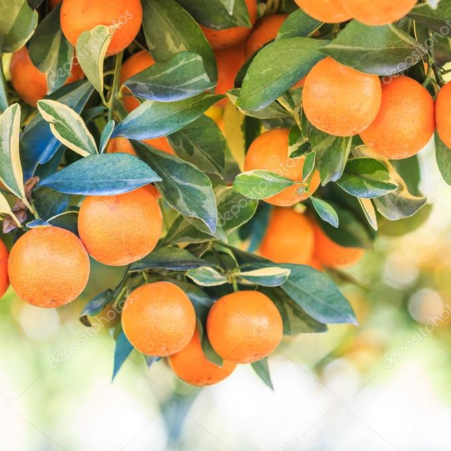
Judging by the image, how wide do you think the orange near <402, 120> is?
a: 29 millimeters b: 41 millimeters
b: 41 millimeters
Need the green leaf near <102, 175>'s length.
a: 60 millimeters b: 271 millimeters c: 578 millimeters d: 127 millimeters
a: 60 millimeters
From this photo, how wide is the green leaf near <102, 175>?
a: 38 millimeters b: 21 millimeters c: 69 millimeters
b: 21 millimeters
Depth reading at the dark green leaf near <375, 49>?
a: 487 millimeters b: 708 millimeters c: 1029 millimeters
a: 487 millimeters
